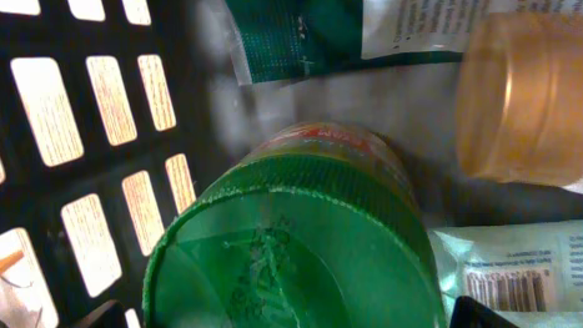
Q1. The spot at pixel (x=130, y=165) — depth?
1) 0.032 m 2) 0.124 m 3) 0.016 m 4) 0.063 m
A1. 2) 0.124 m

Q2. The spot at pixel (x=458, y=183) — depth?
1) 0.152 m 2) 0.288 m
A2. 1) 0.152 m

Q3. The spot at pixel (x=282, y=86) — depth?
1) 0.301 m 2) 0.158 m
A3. 2) 0.158 m

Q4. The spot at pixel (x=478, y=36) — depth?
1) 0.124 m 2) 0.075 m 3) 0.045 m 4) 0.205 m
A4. 1) 0.124 m

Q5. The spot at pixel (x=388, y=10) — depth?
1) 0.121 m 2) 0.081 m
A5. 1) 0.121 m

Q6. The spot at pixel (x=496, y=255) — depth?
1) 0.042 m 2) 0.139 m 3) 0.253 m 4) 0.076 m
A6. 2) 0.139 m

